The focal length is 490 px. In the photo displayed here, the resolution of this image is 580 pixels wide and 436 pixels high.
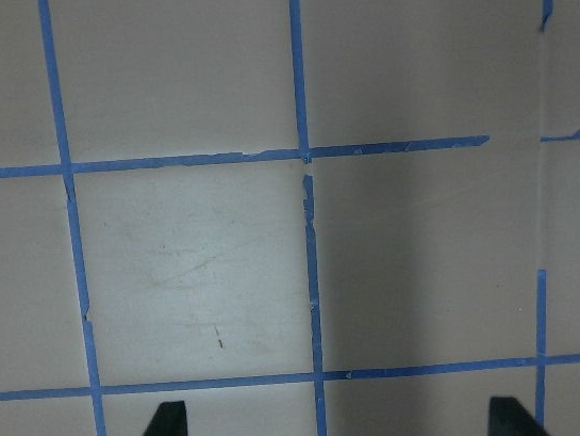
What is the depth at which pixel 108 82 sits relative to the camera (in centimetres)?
48.7

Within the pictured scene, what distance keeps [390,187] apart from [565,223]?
187 mm

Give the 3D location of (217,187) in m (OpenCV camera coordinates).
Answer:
(-0.073, -0.031, 0.501)

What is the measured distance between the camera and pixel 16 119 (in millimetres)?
492

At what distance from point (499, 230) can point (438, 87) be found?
0.520 feet

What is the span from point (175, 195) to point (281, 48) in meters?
0.179

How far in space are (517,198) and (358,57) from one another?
21.6 cm

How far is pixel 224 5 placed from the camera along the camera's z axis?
478 millimetres

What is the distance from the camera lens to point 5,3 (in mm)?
477

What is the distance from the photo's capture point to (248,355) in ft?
1.722

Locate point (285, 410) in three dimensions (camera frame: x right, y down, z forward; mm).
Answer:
(-5, 210, 533)

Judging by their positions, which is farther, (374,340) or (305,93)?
(374,340)

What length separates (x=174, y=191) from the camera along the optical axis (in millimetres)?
501

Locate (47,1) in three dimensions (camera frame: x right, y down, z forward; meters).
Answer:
(-0.231, -0.206, 0.477)

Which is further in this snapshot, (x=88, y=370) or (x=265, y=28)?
(x=88, y=370)

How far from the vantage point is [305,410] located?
0.534 meters

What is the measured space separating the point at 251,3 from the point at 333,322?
32.8cm

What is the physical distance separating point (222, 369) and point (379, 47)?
0.367 m

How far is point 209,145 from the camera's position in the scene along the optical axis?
0.495 metres

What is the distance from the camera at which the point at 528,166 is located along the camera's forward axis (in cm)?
49.8

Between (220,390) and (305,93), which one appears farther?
(220,390)
